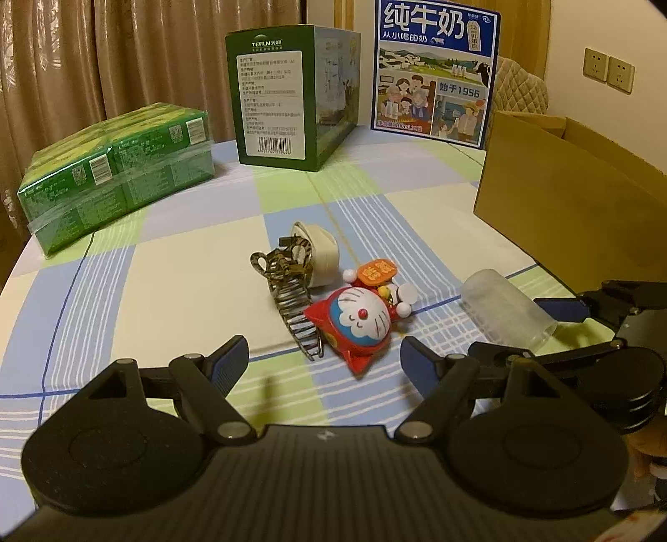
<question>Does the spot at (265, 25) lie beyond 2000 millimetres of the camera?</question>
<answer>no</answer>
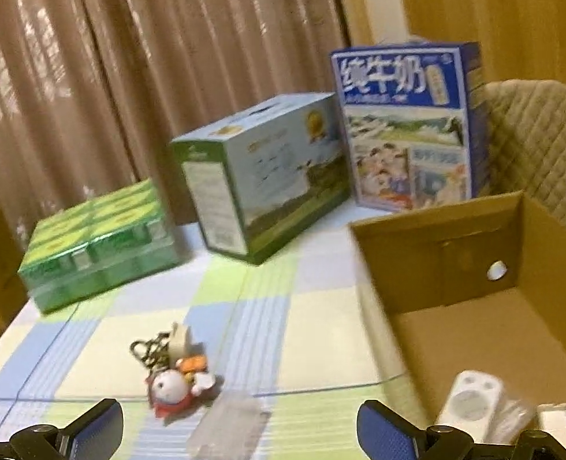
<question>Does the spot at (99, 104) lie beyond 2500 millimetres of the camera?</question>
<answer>no</answer>
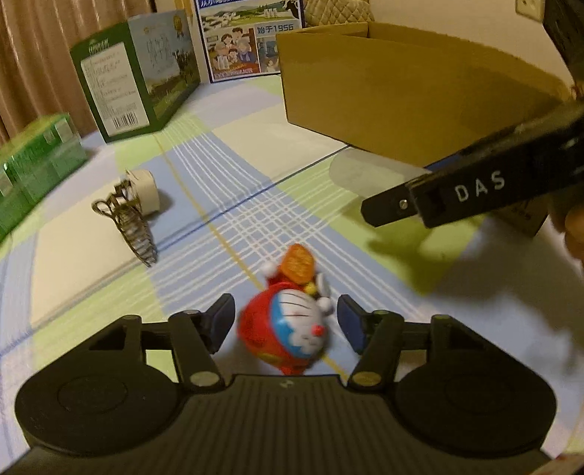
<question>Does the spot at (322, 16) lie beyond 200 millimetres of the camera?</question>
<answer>yes</answer>
